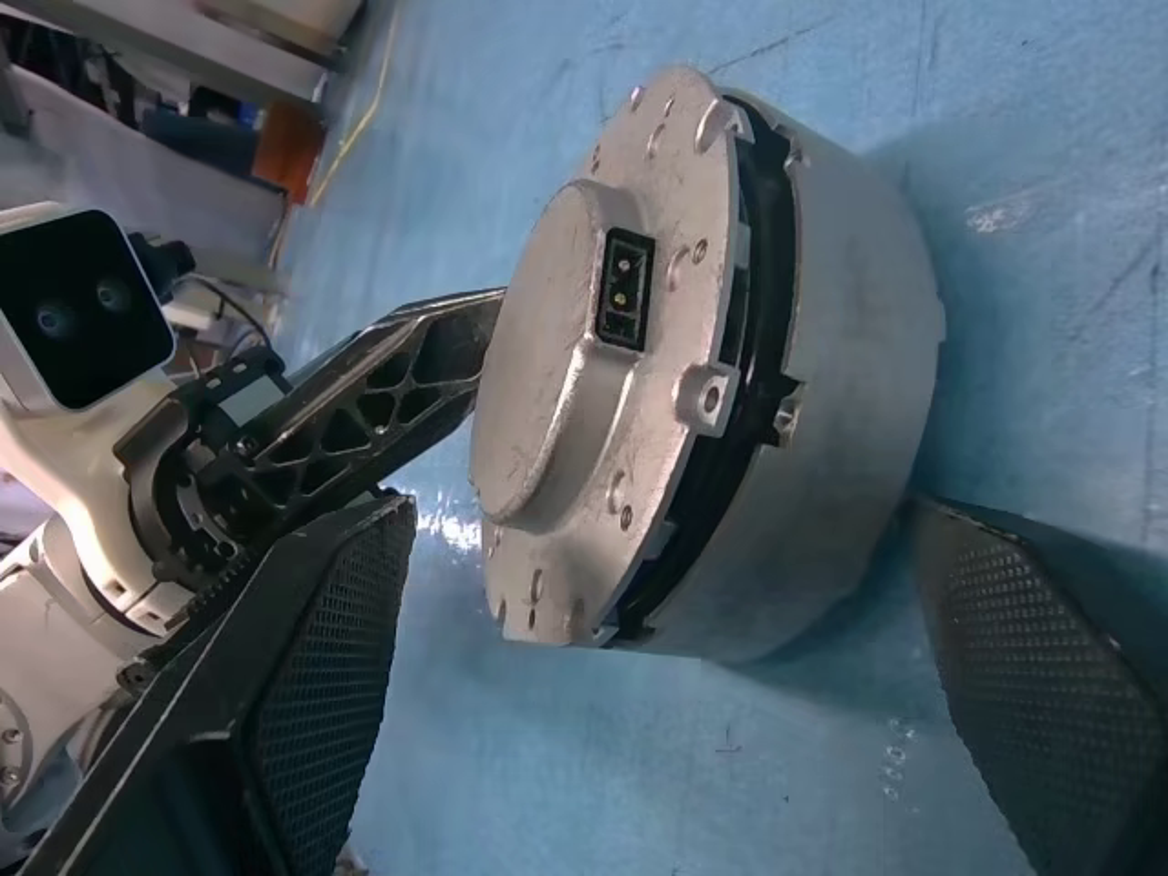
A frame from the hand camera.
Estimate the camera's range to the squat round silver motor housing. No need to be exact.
Approximately 8 cm.
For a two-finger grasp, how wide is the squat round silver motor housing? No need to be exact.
Approximately 7 cm.
